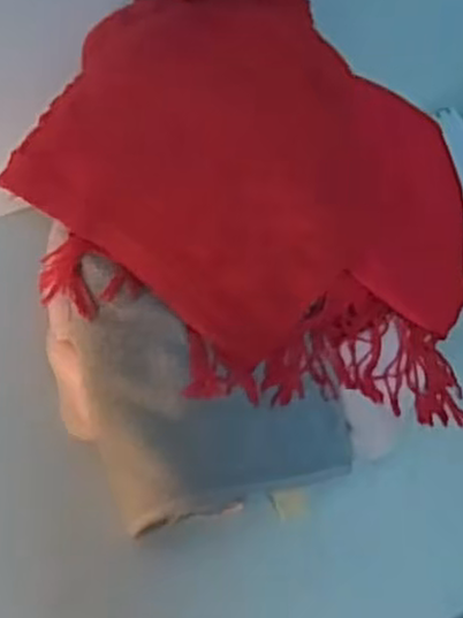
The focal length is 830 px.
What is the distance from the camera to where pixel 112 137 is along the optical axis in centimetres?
59.9

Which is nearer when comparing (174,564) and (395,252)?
(174,564)

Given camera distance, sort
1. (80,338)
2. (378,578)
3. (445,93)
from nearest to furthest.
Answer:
(378,578) < (80,338) < (445,93)

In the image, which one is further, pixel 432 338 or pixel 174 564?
pixel 432 338

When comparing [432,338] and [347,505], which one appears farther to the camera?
[432,338]

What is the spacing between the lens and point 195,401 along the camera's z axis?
23.28 inches

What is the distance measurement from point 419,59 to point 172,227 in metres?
0.540

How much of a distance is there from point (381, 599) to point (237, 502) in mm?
117

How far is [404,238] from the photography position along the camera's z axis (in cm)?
64.5

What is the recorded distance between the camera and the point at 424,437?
635 millimetres

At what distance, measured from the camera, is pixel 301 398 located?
24.32 inches

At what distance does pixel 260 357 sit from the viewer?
2.000 feet

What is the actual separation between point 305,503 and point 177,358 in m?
0.138

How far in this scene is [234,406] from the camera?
1.978ft

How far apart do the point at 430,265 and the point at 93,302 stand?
26.4 cm

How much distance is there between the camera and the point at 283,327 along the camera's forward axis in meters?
0.612

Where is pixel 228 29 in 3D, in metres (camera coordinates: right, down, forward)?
(-0.002, -0.210, 0.628)

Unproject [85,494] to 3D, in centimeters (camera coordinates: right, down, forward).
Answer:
(-10.6, 13.4, 60.2)

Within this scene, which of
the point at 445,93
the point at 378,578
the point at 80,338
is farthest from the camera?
the point at 445,93

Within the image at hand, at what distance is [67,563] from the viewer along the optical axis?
1.941 feet

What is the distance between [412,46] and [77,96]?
0.529 meters

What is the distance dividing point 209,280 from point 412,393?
18.4 cm

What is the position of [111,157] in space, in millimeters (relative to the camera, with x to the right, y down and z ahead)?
(-86, -109, 598)
